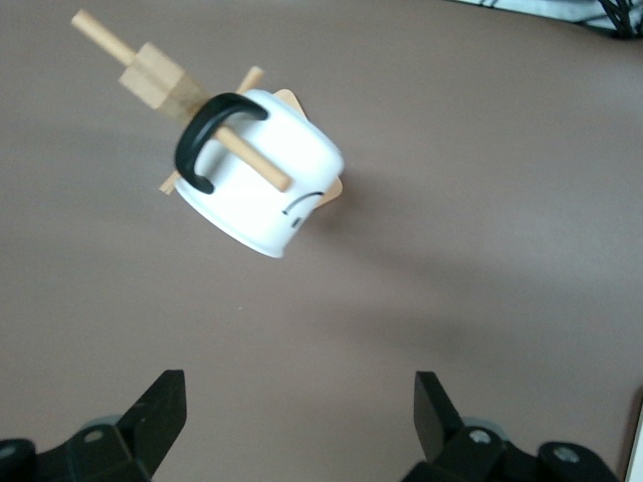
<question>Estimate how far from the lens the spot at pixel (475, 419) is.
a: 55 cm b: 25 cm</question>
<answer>a</answer>
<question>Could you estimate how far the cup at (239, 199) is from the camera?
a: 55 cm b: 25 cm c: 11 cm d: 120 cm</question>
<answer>b</answer>
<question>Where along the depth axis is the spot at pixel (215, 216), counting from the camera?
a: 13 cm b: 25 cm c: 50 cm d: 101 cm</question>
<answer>b</answer>
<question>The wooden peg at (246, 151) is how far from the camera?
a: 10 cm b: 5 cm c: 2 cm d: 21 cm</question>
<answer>d</answer>
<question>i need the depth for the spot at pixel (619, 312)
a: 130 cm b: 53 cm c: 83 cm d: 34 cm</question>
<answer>b</answer>
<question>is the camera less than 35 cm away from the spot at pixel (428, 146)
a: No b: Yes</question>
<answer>a</answer>
